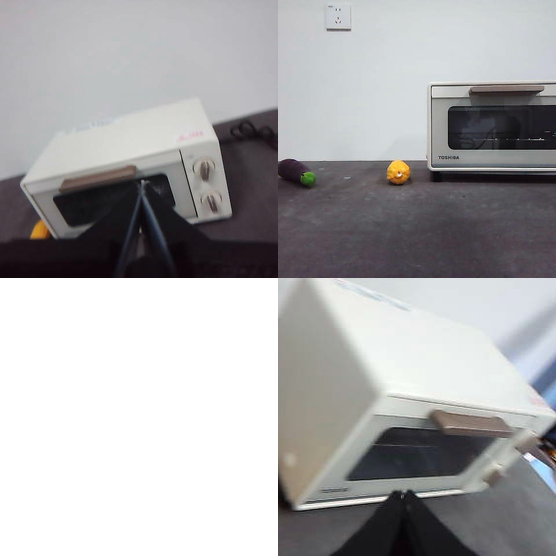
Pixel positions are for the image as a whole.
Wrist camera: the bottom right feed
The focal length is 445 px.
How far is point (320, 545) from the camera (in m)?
0.50
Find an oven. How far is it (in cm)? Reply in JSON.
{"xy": [376, 405], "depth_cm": 40.8}
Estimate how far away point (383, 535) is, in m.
0.10
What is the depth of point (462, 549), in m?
0.09
